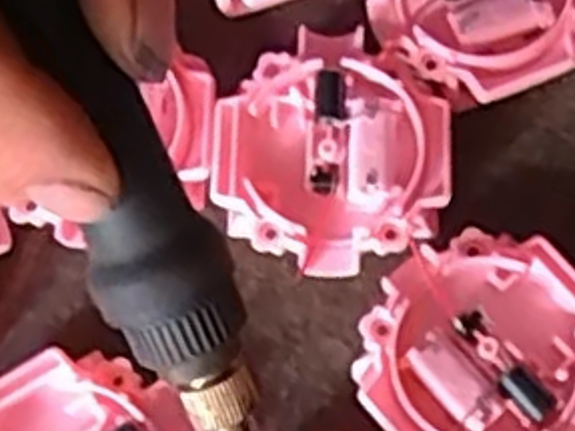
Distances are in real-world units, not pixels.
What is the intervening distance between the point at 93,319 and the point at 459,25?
106 mm

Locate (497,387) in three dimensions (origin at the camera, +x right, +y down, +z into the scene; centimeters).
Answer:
(4.4, 3.6, 23.7)

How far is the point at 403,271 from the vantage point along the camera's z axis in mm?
251

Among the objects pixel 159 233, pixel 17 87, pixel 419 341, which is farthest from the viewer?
pixel 419 341

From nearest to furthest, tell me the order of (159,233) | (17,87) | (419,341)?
(17,87), (159,233), (419,341)

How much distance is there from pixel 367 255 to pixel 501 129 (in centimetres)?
4.6

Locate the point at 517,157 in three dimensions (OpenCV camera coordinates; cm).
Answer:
(5.4, -1.4, 26.5)

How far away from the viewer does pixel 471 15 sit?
0.853ft

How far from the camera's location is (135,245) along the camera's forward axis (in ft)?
0.603

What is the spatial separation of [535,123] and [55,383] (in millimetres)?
123

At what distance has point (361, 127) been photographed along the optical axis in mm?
255

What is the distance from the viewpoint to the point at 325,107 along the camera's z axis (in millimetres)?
258

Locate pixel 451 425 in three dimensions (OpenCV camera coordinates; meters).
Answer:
(0.034, 0.044, 0.238)

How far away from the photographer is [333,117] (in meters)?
0.257

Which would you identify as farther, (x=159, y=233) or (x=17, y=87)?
(x=159, y=233)

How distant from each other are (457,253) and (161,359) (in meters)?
0.081

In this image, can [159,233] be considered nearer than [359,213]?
Yes

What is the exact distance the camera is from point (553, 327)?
0.243 meters

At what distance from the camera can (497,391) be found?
0.237m

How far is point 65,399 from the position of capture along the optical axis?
0.249m

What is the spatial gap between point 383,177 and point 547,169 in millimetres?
42

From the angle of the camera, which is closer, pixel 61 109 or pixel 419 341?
pixel 61 109
